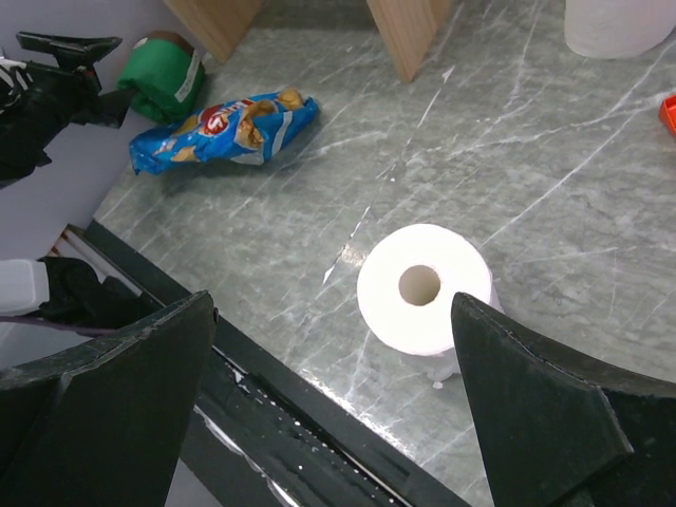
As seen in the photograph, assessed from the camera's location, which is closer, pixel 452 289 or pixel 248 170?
pixel 452 289

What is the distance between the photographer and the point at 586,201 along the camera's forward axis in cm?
40.7

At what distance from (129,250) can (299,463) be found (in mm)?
450

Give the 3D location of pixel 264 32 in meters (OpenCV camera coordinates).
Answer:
(-0.147, -0.395, 0.741)

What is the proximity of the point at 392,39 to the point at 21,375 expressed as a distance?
20.52 inches

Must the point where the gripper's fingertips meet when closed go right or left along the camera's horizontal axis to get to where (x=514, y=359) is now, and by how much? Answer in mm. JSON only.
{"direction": "right", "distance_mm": 43}

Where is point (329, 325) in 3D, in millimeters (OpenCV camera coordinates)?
(-20, 84, 471)

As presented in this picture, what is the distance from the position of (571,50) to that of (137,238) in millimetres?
667

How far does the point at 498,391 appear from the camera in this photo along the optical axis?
0.10 m

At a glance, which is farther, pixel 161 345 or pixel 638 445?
pixel 161 345

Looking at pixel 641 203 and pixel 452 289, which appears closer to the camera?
pixel 452 289

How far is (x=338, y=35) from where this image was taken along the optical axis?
655 mm

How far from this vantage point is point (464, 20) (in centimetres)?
55.9

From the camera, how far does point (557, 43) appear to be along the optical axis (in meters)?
0.49

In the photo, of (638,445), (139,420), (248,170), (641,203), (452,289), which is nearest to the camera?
(638,445)

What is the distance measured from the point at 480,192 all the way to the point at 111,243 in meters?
0.60

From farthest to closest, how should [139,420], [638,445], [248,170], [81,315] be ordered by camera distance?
[248,170] > [81,315] > [139,420] > [638,445]

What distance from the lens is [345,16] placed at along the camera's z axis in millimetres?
665

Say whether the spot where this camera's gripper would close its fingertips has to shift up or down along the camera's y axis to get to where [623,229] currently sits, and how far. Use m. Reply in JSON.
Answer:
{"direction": "up", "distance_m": 0.039}

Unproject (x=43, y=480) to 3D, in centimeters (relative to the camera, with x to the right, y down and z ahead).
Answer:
(-5.1, 3.9, 7.0)

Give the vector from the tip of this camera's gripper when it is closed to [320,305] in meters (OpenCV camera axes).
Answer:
(-0.025, 0.045, 0.336)

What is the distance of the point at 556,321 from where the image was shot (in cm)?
37.8

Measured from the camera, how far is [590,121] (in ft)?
1.43

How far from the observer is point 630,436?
5.5cm

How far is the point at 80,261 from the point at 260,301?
23.1 cm

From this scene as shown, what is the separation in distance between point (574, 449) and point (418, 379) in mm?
354

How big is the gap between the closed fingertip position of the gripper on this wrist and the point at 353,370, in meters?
0.31
